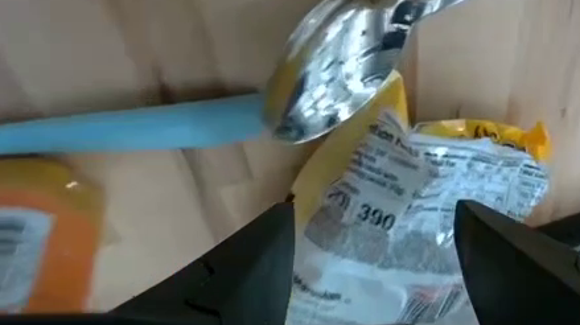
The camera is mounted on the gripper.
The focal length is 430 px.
Seen by the camera, which item is not farther left, the blue handle or the orange bottle located at (9, 227)?
=> The blue handle
Rotating the picture 90 degrees counterclockwise, which would sit farther right, the blue handle or the orange bottle located at (9, 227)?
=> The orange bottle
Looking from the camera, where would a wedge on the blue handle stop it from drifting sideways into the orange bottle located at (9, 227), right or left?
=> Left
